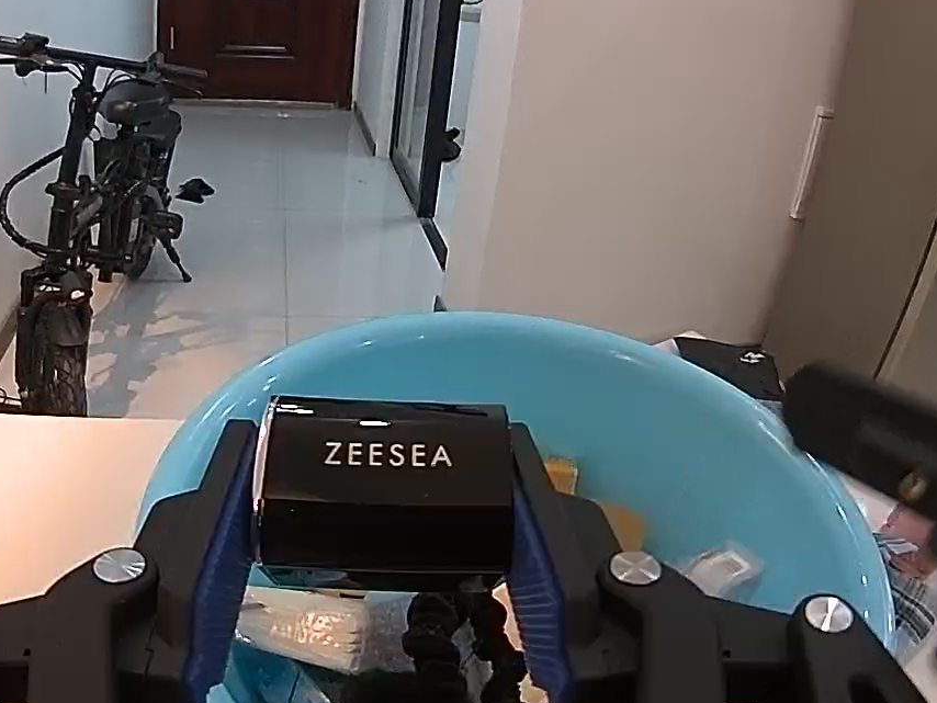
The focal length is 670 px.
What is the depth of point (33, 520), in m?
0.341
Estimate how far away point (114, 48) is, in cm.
274.5
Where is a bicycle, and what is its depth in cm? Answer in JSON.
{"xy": [137, 173], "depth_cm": 170.9}
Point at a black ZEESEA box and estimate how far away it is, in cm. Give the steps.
Position in the image: (369, 495)
Endpoints: (255, 490), (513, 501)
Size in the image = √((513 − 255)² + (501 − 490)²) = 258 px
Actual size ≈ 3.9 cm
Distance = focal length × actual size / size in the image = 670 × 3.9 / 258 = 10.1 cm
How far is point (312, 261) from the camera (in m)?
2.296
